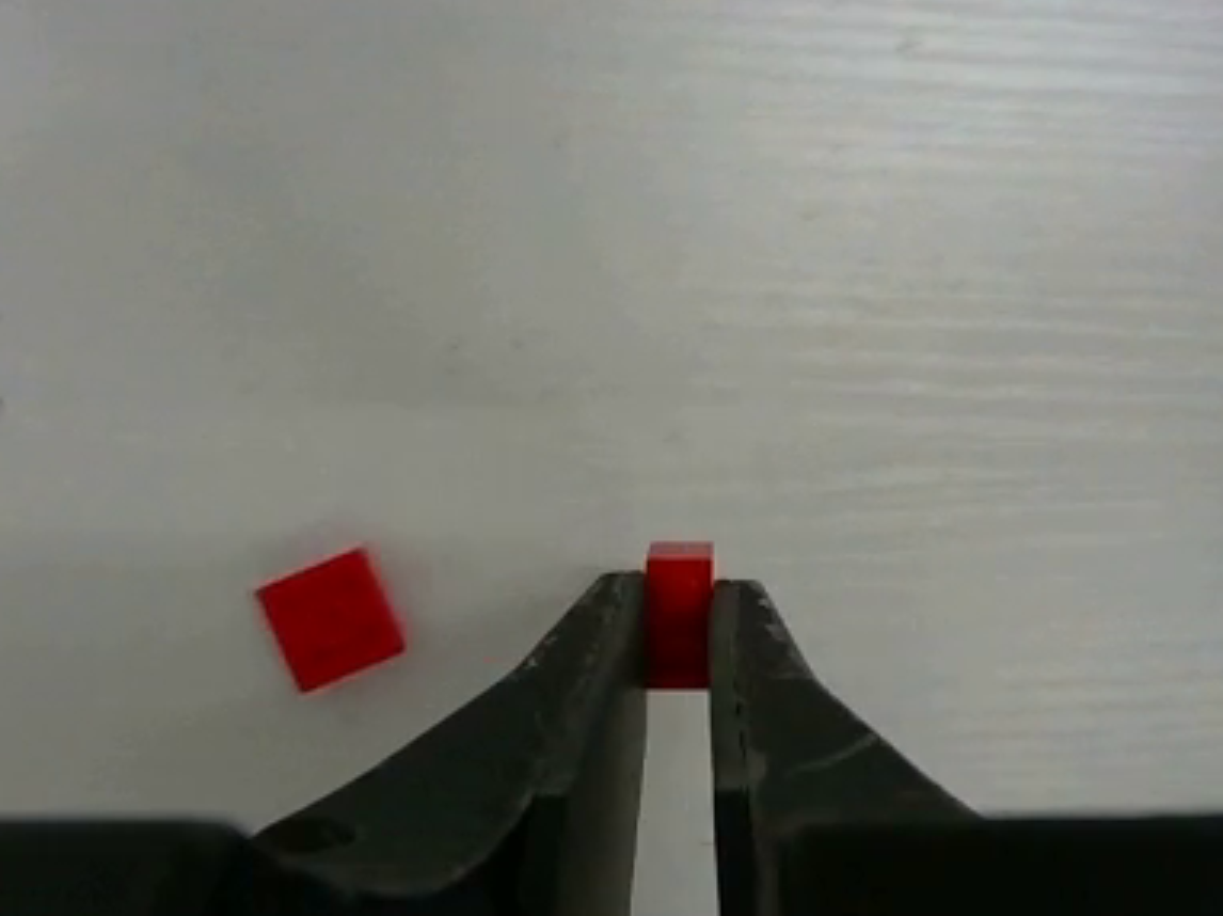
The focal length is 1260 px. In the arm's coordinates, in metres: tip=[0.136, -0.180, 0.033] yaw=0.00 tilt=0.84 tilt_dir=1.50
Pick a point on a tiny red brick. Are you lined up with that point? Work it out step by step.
Tiny red brick: pixel (680, 568)
Spot straight below the gripper: (697, 604)
Error right in the image: about -0.001 m
Error up in the image: about 0.003 m
Image right, in the arm's axes = (cos(yaw), sin(yaw)) = (cos(0.00), sin(0.00)) = (1.000, 0.000)
Image up, in the arm's axes = (-sin(yaw), cos(yaw)) = (0.000, 1.000)
Move = error right * image right + error up * image up = -0.001 * (1.000, 0.000) + 0.003 * (0.000, 1.000) = (-0.001, 0.003) m
Target = tip + move = (0.136, -0.180) + (-0.001, 0.003) = (0.135, -0.177) m
Length of the move = sqrt((-0.001)^2 + 0.003^2) = 0.003 m
Lined up (within 0.02 m)? 0.003 < 0.02, so yes
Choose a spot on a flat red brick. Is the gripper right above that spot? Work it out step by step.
Flat red brick: pixel (334, 622)
Spot straight below the gripper: (697, 604)
Error right in the image: about -0.049 m
Error up in the image: about -0.006 m
Image right, in the arm's axes = (cos(yaw), sin(yaw)) = (cos(0.00), sin(0.00)) = (1.000, 0.000)
Image up, in the arm's axes = (-sin(yaw), cos(yaw)) = (0.000, 1.000)
Move = error right * image right + error up * image up = -0.049 * (1.000, 0.000) + (-0.006) * (0.000, 1.000) = (-0.049, -0.006) m
Target = tip + move = (0.136, -0.180) + (-0.049, -0.006) = (0.087, -0.186) m
Length of the move = sqrt((-0.049)^2 + (-0.006)^2) = 0.049 m
Lined up (within 0.02 m)? 0.049 >= 0.02, so no
